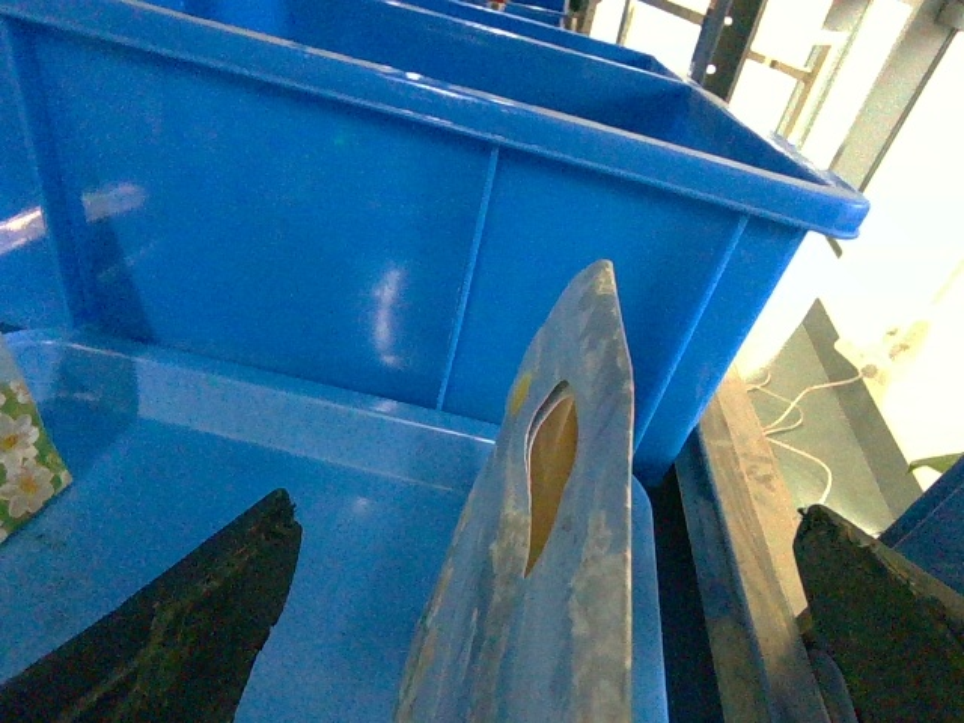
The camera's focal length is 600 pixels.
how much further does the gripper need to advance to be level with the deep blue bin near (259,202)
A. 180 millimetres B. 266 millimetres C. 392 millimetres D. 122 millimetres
A
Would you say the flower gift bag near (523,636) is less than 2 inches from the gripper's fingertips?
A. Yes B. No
A
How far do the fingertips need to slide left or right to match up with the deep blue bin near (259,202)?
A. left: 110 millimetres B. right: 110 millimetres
A
